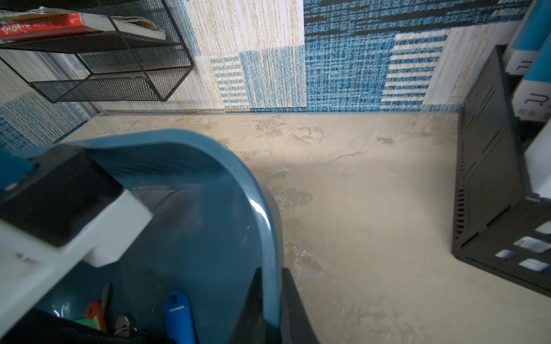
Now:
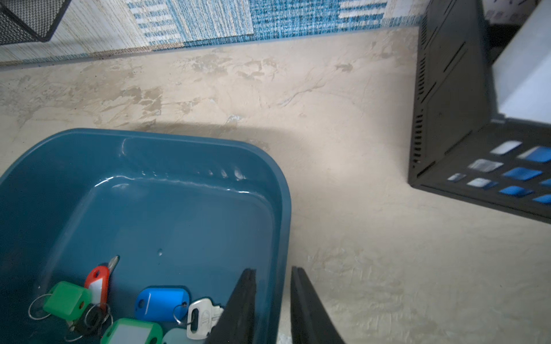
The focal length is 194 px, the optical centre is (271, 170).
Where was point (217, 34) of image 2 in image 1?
[277, 105]
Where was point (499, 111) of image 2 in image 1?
[534, 191]
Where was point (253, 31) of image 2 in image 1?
[306, 105]
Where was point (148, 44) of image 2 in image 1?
[224, 107]
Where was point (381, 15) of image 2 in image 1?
[421, 101]
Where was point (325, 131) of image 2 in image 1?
[366, 192]
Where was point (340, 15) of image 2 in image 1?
[382, 99]
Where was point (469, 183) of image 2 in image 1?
[522, 264]
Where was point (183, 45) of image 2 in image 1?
[249, 110]
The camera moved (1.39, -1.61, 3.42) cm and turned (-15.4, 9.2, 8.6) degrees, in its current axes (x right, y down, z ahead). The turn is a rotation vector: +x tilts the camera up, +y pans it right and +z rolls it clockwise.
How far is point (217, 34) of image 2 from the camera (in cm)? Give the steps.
Same point in image 1: (277, 105)
Lens distortion: small, but non-square pixels can throw off triangulation
Estimated depth ≈ 34.2 cm
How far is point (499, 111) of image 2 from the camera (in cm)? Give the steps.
Same point in image 1: (534, 191)
Lens distortion: small
Without the rotation = (534, 191) rotated by (15.4, -9.2, -8.6) degrees = (464, 107)
Parallax in x = 464 - 499 = -35 px
Pixels from centre = 464 - 271 = 193 px
Depth = (focal length * move right - pixels from centre * move ahead) / parallax = (194 * 1.39 - 193 * 3.42) / (-35) = (269.66 - 660.06) / (-35) = -390.4 / (-35) = 11.2 cm
